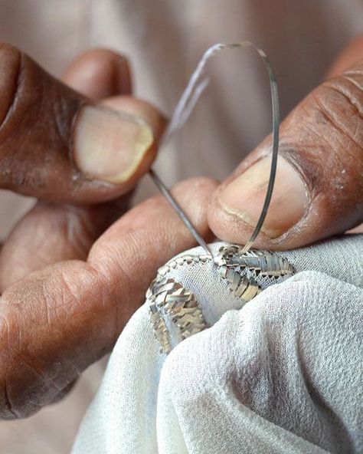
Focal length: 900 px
The real width of the leaf-shaped embroidery at x=174, y=309 is roughly 9 mm.
The distance from the camera to the silver embroidery at x=184, y=301 is 161 mm.
